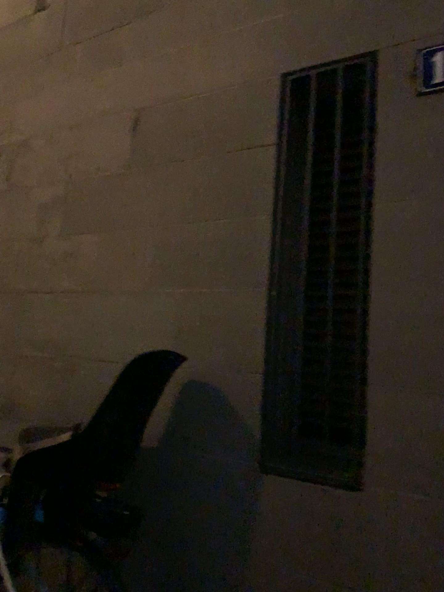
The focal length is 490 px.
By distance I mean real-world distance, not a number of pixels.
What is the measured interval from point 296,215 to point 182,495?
1.13m

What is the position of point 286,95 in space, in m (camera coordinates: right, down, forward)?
(0.25, -0.73, 1.85)

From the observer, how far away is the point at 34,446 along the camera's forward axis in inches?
70.7

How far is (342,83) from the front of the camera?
193 centimetres

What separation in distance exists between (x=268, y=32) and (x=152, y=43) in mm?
592

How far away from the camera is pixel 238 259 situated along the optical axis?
5.97 feet

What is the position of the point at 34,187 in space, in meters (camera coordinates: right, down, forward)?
(-0.94, -0.52, 2.50)

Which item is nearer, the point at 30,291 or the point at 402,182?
the point at 402,182

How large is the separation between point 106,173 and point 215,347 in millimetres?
990

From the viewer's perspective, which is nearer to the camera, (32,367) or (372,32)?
(372,32)

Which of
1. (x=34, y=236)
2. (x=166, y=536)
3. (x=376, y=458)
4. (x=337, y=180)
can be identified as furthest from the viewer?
(x=34, y=236)

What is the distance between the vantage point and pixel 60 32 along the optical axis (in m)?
2.57

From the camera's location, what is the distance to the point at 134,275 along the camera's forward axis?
206cm

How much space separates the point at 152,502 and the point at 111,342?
651mm

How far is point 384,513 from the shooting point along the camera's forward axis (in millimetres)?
1429

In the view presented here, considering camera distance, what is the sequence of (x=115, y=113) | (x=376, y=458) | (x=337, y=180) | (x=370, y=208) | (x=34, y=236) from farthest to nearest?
(x=34, y=236), (x=115, y=113), (x=337, y=180), (x=370, y=208), (x=376, y=458)

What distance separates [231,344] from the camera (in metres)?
1.78

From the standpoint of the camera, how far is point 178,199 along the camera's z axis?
2.01 meters

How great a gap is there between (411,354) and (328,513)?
549 mm

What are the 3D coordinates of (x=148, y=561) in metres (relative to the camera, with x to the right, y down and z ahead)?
(-0.27, 0.99, 1.79)

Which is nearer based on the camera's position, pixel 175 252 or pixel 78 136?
pixel 175 252

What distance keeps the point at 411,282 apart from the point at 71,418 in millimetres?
1484

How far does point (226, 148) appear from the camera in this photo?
6.32 feet
